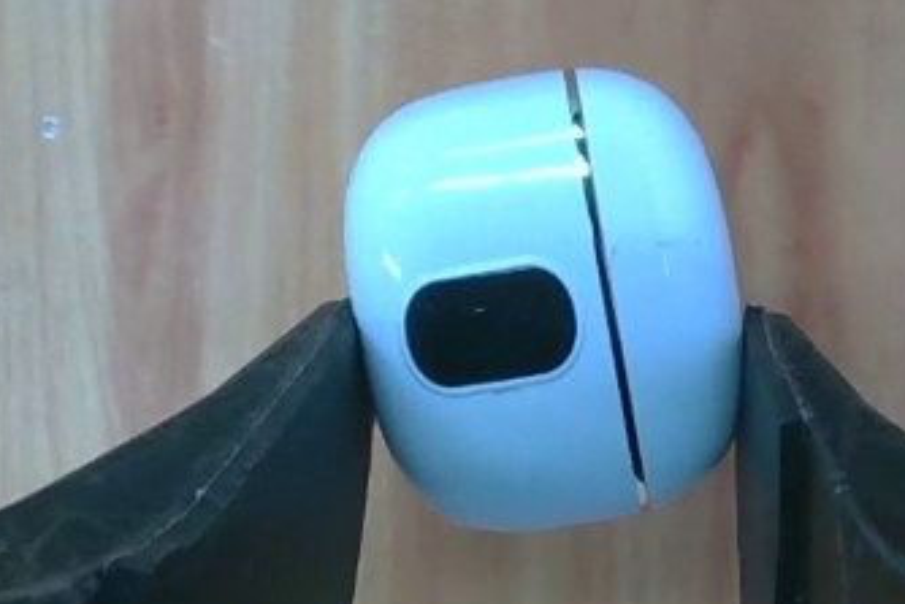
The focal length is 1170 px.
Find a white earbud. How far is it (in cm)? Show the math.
Pixel: (543, 277)
Endpoints: (499, 78), (594, 521)
Span in pixels = sqrt((594 - 499)^2 + (521 - 78)^2) = 453 px
True span ≈ 5.4 cm
Distance from the camera = focal length * true span / span in pixels = 1170 * 5.4 / 453 = 13.9 cm
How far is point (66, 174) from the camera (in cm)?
17.0
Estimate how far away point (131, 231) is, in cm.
17.2
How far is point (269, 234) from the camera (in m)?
0.174
